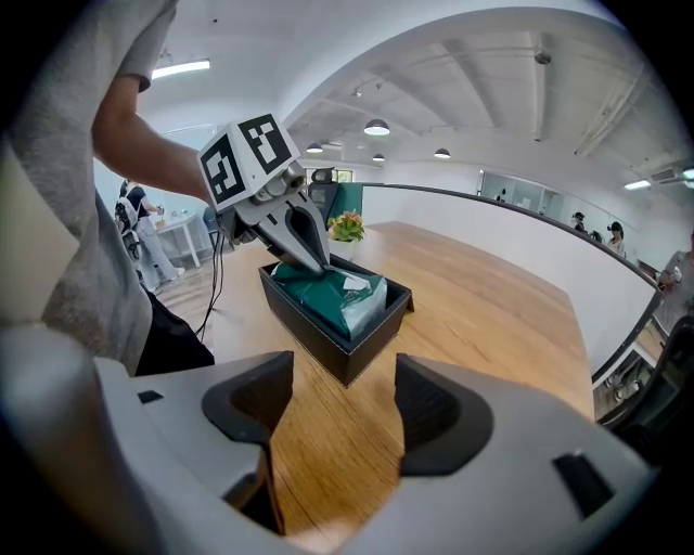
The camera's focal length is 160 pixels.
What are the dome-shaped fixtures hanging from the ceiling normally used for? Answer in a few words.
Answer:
Lighting the room
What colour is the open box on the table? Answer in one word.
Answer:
Black
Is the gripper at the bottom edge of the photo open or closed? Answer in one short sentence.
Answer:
The gripper is open.
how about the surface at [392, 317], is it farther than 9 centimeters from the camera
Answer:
yes
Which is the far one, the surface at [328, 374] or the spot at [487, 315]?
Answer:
spot at [487, 315]
